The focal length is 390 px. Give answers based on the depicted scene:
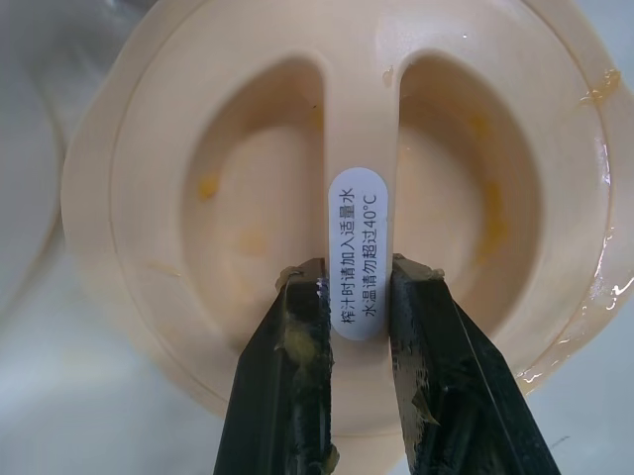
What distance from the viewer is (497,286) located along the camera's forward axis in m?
0.105

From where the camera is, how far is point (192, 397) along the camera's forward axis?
0.109 m

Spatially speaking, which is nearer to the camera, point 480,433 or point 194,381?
point 480,433

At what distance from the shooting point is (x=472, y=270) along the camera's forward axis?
0.366 ft

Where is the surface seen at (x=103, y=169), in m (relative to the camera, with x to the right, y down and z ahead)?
(-0.051, -0.016, 0.094)

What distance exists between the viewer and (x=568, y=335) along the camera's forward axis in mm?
106

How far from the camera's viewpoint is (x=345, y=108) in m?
0.082

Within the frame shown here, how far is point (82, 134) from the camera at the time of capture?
0.308 ft

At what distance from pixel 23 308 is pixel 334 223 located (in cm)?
13.5

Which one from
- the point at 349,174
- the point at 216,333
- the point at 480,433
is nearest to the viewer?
the point at 480,433

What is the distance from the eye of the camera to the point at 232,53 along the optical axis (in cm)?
8.7

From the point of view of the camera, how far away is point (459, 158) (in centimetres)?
10.7

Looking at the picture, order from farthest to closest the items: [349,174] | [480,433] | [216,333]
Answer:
[216,333] → [349,174] → [480,433]

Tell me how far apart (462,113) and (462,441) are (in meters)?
0.076

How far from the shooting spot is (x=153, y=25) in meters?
0.087

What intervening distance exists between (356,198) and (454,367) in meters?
0.037

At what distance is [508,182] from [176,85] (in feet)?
0.282

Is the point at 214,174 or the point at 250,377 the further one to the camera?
the point at 214,174

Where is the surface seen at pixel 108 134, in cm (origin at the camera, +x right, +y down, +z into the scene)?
(-4.9, -2.4, 9.2)

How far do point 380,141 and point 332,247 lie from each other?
0.025 metres

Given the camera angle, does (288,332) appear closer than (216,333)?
Yes

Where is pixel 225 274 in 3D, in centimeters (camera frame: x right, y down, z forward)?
(-2.5, 1.1, 11.0)

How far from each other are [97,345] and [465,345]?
133 mm
